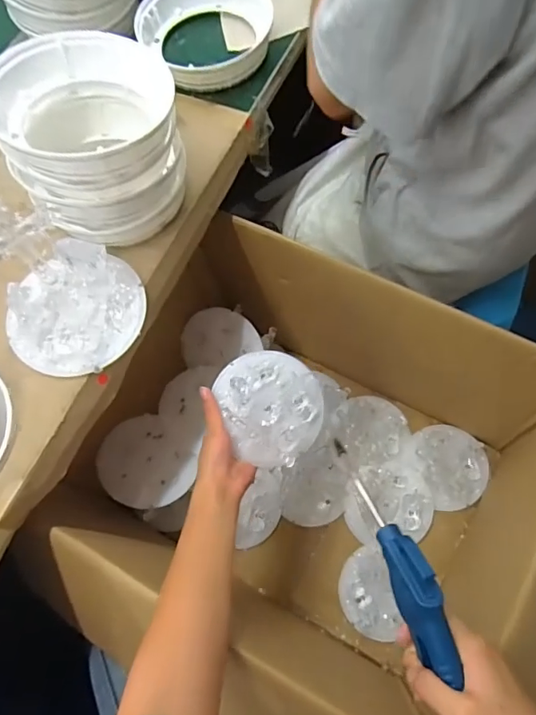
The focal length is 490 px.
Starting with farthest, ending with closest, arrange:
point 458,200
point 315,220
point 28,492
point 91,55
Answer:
point 315,220 > point 458,200 > point 91,55 > point 28,492

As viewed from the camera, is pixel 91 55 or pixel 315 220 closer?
pixel 91 55

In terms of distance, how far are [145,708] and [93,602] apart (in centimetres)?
20.5

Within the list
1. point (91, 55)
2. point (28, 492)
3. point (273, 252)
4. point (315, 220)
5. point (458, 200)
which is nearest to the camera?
point (28, 492)

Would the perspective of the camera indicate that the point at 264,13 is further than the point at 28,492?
Yes

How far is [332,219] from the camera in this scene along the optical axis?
700 millimetres

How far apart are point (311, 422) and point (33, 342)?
0.30 m

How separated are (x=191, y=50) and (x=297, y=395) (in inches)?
17.00

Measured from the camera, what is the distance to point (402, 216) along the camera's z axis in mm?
612

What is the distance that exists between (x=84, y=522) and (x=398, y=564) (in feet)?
1.48

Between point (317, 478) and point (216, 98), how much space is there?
524 millimetres

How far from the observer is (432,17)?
401 millimetres

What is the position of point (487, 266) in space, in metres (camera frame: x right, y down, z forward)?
(0.271, -0.111, 0.598)

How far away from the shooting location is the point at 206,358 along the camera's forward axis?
71.8 centimetres

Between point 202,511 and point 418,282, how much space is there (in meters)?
0.40

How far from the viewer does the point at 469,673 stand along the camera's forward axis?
0.30m

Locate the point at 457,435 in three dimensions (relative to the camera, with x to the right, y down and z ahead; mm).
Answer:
(293, 121, 733)

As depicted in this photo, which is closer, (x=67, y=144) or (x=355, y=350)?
(x=67, y=144)

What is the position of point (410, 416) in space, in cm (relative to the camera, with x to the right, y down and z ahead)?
(22.5, 9.4, 75.7)

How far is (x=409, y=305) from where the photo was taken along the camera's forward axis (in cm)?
57.2

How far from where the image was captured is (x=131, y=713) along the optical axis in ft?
1.01

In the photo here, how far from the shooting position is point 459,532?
0.70 m

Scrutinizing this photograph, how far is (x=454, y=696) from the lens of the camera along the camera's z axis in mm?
290
